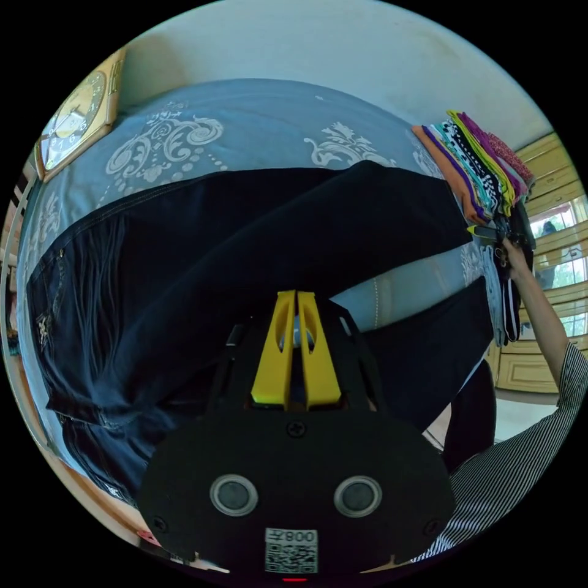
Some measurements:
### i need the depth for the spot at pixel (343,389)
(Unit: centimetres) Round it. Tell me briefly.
6 cm.

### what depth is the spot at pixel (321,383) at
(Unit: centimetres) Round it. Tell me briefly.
About 7 cm from the camera.

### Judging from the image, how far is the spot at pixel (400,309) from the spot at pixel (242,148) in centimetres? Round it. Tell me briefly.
It's about 35 cm.

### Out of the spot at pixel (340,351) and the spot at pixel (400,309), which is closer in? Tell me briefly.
Closer: the spot at pixel (340,351)

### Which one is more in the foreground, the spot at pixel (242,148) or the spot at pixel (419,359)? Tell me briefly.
The closer one is the spot at pixel (242,148).

